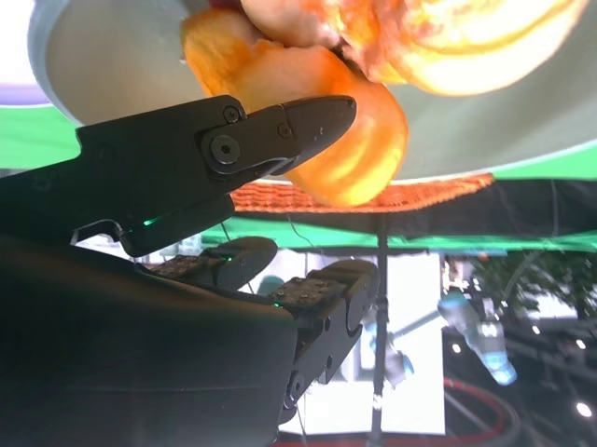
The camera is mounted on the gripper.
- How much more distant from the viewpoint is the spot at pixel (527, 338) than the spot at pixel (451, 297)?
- ~10.0 ft
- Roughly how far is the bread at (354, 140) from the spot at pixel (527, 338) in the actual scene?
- ~17.9 ft
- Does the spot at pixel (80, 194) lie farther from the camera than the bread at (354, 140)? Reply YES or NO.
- NO
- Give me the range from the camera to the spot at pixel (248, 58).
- ~0.4 ft
